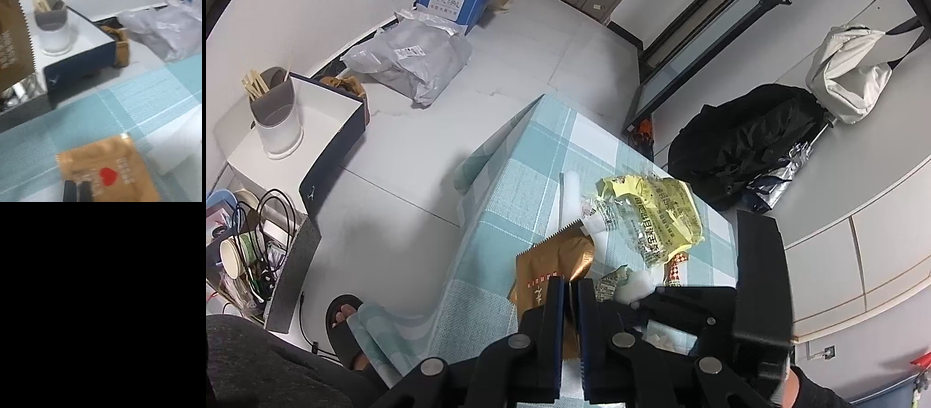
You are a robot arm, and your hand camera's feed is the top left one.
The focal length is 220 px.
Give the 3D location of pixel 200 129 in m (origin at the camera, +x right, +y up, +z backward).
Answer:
(0.086, -0.022, -0.172)

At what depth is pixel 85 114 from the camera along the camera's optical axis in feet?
0.643

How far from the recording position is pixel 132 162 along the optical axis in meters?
0.146

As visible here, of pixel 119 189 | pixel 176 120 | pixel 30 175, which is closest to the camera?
pixel 119 189

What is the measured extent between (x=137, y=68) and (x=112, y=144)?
0.737m

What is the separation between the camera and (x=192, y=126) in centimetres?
17.6

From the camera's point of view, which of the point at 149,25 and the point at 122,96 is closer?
the point at 122,96

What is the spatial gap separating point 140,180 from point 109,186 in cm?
2.3

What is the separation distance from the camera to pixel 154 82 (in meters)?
0.220

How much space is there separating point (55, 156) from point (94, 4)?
0.881 meters

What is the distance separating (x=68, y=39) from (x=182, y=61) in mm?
551

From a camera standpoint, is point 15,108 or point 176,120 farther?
point 15,108

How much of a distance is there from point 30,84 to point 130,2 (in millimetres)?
672

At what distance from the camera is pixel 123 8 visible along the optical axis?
0.996 m

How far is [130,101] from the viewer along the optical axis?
0.204m

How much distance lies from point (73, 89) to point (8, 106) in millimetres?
246

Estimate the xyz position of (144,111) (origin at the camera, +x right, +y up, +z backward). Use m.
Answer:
(0.040, -0.009, -0.197)

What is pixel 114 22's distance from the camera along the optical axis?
993 millimetres

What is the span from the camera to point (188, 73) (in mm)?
229

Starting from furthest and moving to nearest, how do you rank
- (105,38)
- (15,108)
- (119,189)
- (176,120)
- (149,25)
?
(149,25) → (105,38) → (15,108) → (176,120) → (119,189)

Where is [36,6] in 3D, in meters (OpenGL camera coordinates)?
(-0.204, 0.322, -0.655)

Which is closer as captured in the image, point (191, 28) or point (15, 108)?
point (15, 108)

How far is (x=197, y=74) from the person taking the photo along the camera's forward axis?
0.752 feet
